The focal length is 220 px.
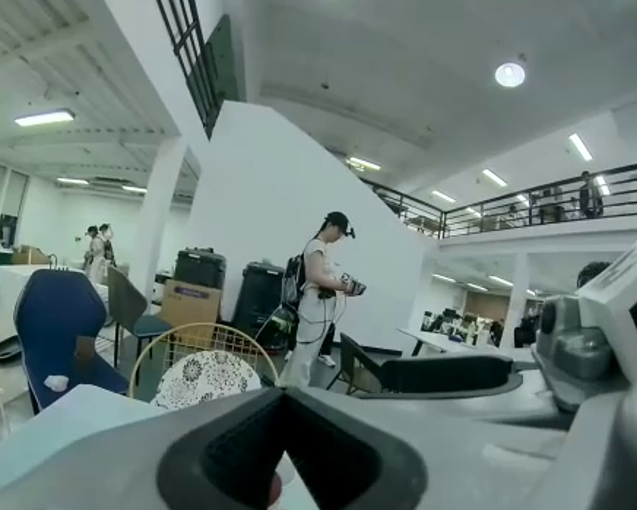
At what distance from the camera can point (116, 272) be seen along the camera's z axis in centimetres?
102.6

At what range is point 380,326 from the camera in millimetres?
3457

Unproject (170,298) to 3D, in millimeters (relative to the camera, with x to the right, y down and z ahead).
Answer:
(-1494, 428, 1891)

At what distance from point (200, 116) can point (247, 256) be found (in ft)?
7.567

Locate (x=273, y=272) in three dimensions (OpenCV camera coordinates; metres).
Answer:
(-0.497, 0.195, 2.432)

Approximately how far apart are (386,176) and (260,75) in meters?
4.427

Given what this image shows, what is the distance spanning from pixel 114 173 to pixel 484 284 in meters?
10.018

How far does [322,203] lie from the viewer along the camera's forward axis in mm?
3301

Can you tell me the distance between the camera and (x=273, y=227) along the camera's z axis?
305.6 centimetres

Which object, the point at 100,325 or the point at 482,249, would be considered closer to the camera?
the point at 100,325

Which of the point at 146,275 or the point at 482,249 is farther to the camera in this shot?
the point at 482,249

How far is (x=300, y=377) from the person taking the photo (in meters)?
1.566

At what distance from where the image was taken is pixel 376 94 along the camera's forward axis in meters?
4.680

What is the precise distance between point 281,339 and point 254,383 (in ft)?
6.287

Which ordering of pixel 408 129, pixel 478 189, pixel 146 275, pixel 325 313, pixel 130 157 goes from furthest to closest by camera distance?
pixel 478 189
pixel 408 129
pixel 130 157
pixel 146 275
pixel 325 313

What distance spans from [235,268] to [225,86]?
14.032ft

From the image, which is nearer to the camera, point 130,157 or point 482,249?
point 130,157

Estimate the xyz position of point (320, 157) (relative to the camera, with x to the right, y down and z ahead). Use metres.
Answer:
(0.061, -1.532, 3.371)

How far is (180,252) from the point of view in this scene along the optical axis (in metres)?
2.142

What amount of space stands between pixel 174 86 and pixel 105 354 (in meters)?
2.610

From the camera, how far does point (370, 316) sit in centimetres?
340.2

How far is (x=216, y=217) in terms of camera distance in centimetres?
285.3

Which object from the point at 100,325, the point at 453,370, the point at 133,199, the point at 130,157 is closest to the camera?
the point at 453,370
